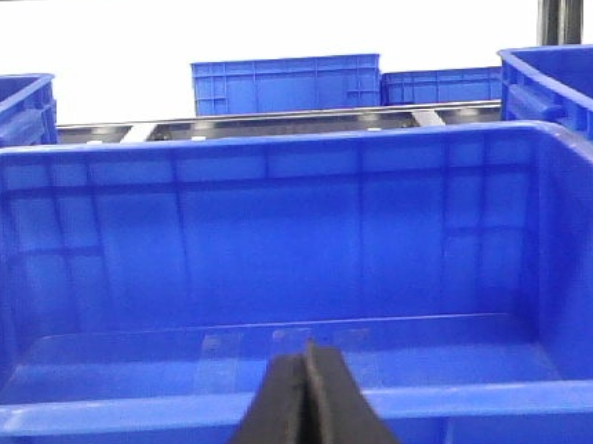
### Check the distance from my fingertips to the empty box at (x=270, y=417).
2.8 centimeters.

